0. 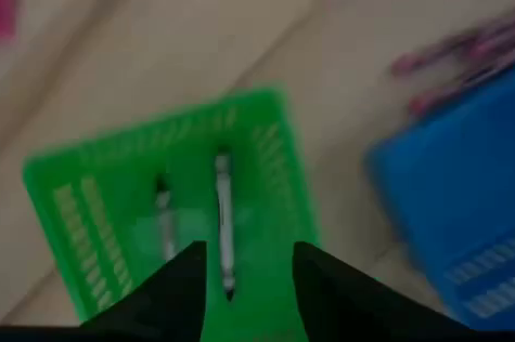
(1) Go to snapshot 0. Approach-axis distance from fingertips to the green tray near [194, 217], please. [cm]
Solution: 9.4 cm.
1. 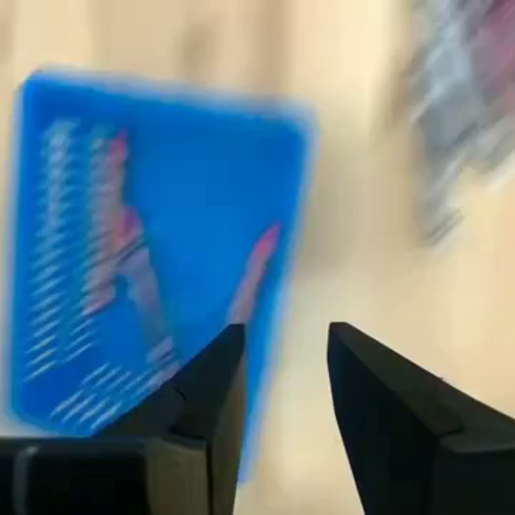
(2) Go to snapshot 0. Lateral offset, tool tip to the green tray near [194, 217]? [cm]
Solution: Left 2.6 cm.
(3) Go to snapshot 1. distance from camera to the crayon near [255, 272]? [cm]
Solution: 22.0 cm.
